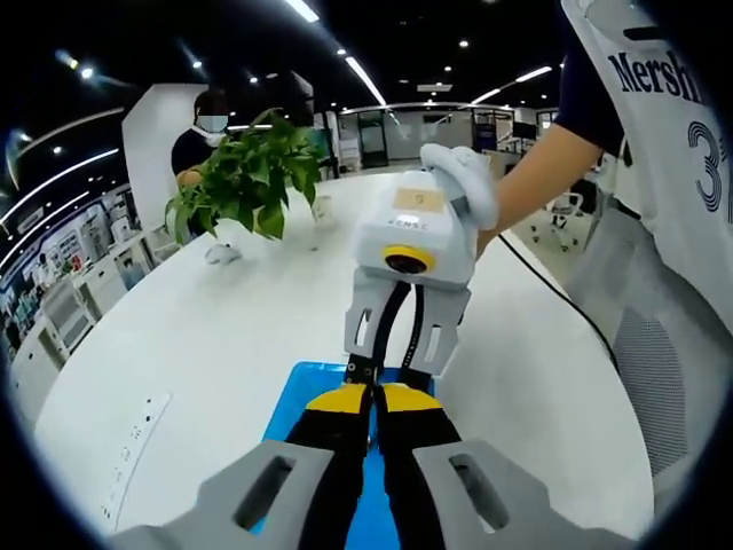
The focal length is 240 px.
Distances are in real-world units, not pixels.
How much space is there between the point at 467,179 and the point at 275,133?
20.41 inches

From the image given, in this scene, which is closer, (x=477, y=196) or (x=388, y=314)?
(x=477, y=196)

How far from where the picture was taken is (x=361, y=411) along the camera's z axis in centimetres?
8.8

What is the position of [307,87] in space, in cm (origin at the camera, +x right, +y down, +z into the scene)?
(-48.6, -143.5, 138.2)

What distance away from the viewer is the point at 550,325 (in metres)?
0.259

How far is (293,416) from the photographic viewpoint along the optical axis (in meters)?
0.176

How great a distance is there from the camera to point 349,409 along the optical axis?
0.086 metres

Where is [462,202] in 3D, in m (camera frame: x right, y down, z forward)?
(0.050, -0.041, 0.123)

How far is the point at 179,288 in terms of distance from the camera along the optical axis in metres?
0.487

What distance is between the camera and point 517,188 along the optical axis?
19.5 cm

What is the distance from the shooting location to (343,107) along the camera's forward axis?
5180 mm

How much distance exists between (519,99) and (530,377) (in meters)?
6.876

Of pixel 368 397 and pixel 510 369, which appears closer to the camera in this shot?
pixel 368 397

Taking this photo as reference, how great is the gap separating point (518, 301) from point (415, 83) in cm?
597.3

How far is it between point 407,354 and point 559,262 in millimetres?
2237

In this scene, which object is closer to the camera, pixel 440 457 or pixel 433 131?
pixel 440 457

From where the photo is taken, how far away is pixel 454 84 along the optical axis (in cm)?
405.6

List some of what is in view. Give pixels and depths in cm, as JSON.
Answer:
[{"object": "potted plant", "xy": [246, 178], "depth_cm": 39.1}, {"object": "container", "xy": [293, 411], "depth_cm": 17.8}, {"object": "person", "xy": [206, 126], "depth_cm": 93.0}]
